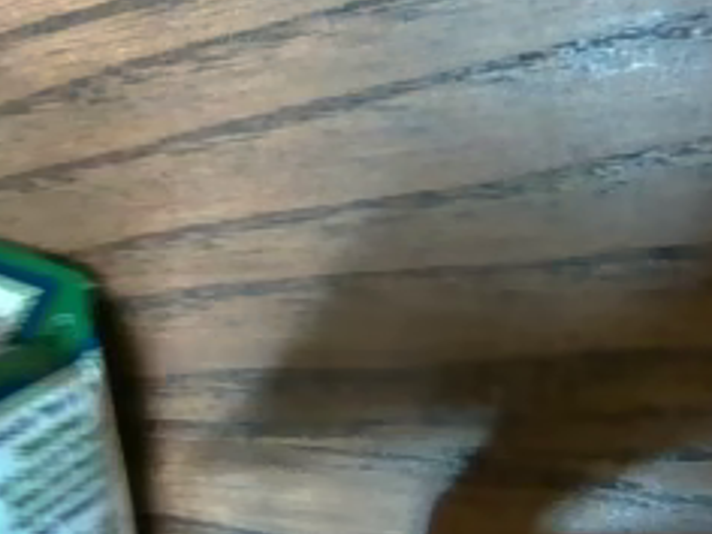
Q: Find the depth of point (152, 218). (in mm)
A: Roughly 97 mm from the viewpoint.
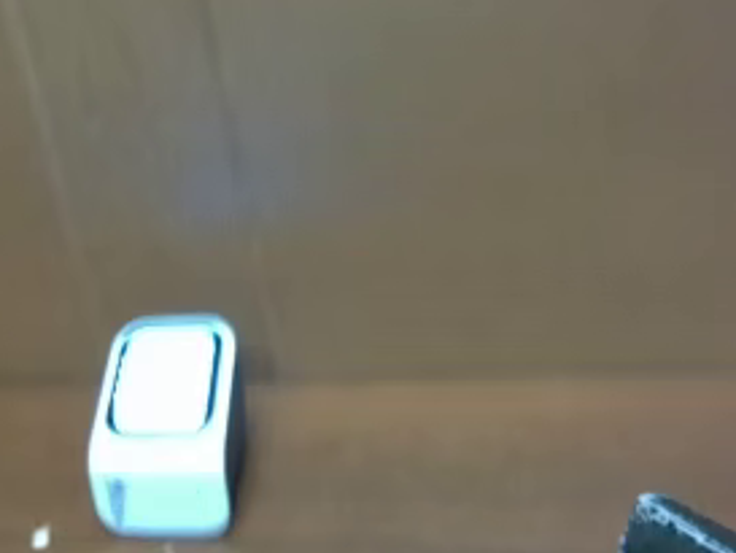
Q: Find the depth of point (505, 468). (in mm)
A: Roughly 590 mm from the viewpoint.
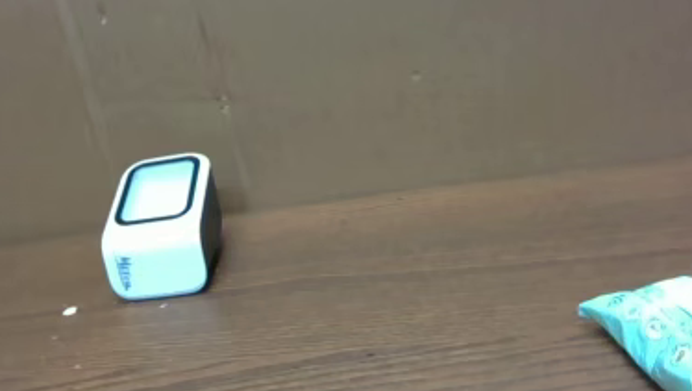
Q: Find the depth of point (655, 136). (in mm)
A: Roughly 599 mm from the viewpoint.
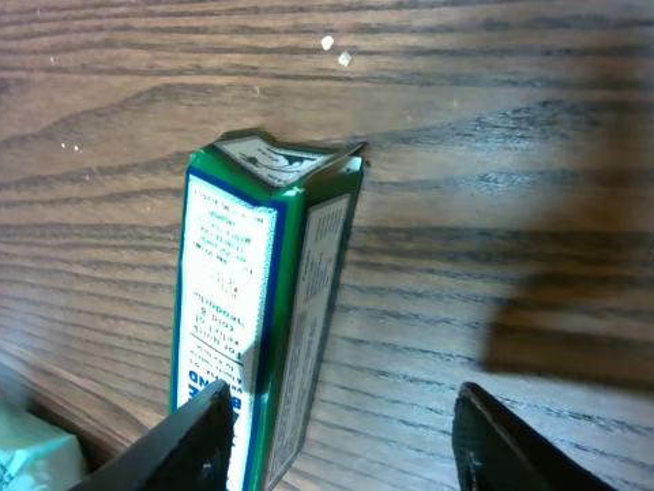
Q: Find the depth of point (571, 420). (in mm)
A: Roughly 96 mm from the viewpoint.
